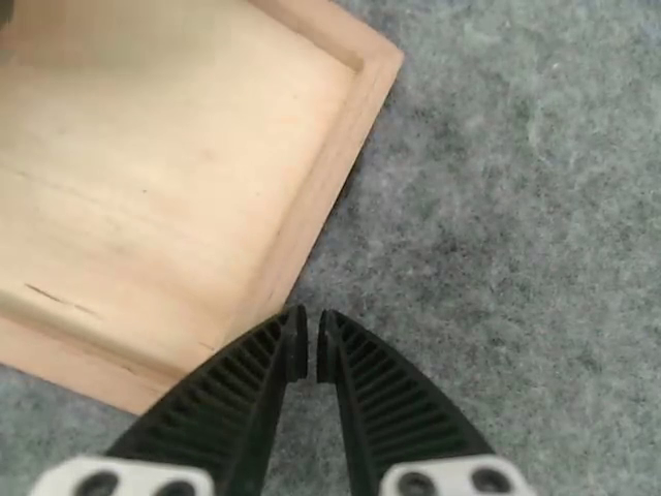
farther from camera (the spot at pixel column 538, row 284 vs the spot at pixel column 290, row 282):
The spot at pixel column 538, row 284
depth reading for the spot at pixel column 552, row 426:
6.1 inches
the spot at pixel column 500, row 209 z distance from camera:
6.2 inches
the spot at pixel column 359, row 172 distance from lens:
5.8 inches
